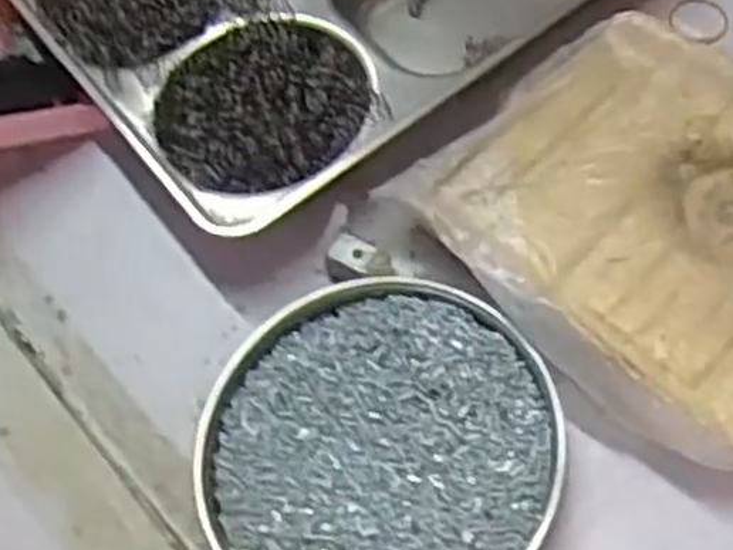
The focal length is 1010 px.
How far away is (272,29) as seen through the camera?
483 millimetres

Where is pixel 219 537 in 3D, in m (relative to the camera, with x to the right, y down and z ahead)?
(-0.053, 0.096, 0.389)

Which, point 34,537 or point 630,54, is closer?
point 34,537

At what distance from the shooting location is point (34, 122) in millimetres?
475

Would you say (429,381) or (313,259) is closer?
(429,381)

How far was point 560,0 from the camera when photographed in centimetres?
51.6

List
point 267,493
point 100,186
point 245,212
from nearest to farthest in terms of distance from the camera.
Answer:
point 267,493 → point 245,212 → point 100,186

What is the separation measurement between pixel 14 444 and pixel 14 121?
5.63 inches

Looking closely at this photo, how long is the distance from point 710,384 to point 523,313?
0.076m

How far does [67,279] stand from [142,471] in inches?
3.99

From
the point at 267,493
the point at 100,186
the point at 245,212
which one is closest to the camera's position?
the point at 267,493

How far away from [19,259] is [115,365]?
76 millimetres

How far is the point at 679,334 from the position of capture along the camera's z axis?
39.1 centimetres

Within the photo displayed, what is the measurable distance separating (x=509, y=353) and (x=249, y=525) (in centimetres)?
11.7

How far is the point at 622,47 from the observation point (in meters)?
0.454

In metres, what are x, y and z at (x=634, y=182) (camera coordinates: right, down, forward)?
(0.116, -0.040, 0.426)

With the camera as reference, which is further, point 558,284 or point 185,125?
point 185,125

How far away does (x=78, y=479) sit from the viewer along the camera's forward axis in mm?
418

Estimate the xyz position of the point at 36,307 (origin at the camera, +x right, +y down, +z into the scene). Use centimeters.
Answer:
(-14.4, 1.3, 46.6)

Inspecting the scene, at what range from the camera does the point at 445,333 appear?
41.3 centimetres

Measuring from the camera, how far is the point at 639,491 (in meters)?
0.387

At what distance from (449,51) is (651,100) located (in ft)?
0.371

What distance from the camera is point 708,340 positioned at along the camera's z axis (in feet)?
1.271
